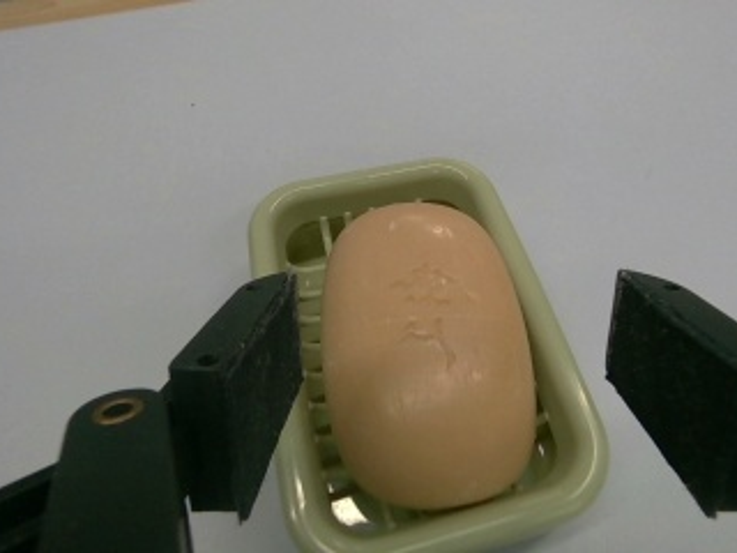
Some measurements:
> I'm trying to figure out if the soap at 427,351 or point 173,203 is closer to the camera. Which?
The soap at 427,351.
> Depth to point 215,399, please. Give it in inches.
2.6 inches.
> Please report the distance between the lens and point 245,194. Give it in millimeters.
216 millimeters.
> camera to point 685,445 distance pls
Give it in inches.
2.8 inches.
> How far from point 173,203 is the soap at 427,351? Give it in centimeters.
14.1 centimeters.
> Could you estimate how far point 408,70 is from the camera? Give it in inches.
10.1 inches.
